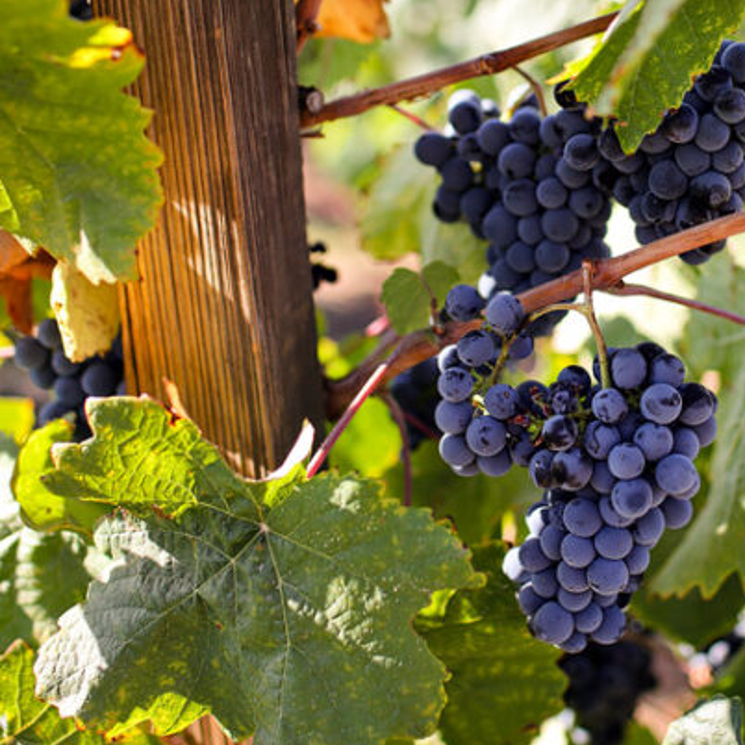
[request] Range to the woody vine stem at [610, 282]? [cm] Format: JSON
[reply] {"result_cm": 52.1}
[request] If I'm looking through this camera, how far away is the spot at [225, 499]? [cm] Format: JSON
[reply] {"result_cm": 53.8}
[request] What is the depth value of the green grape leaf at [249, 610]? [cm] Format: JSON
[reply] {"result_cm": 53.0}
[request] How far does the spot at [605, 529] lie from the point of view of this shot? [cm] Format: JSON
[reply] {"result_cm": 53.4}
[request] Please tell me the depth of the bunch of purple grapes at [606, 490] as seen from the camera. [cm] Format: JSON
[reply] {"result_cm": 53.0}
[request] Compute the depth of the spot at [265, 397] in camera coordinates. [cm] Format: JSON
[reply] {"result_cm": 56.7}
